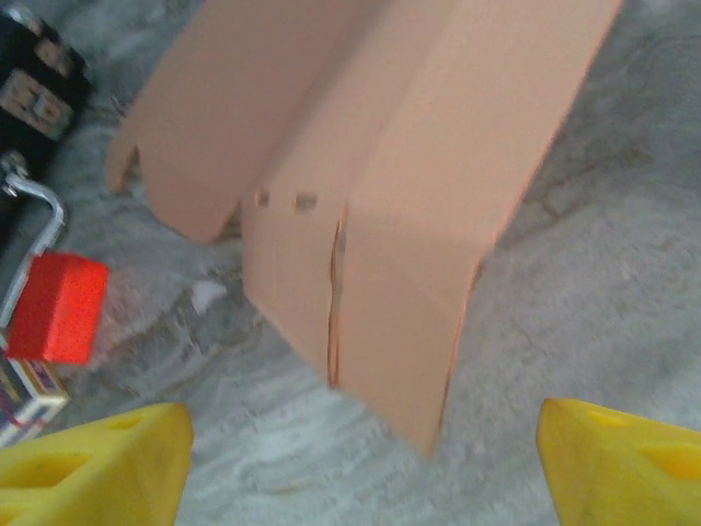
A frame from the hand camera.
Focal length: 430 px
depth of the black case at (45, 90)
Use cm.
about 27.9 centimetres
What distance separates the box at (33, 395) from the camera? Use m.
about 0.231 metres
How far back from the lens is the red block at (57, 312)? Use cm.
about 23.1 centimetres
